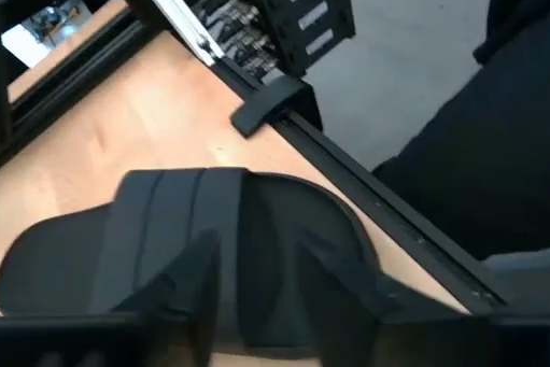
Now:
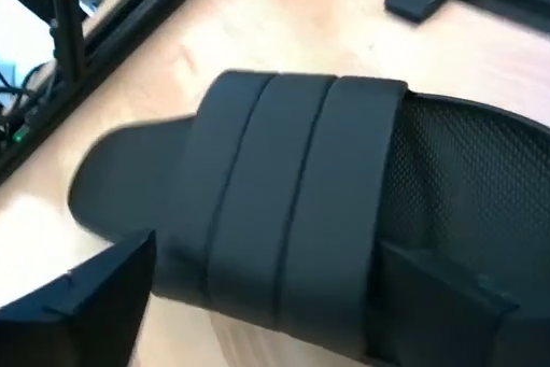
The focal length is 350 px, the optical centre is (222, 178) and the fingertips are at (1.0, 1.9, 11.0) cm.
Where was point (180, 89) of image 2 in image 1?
[91, 163]
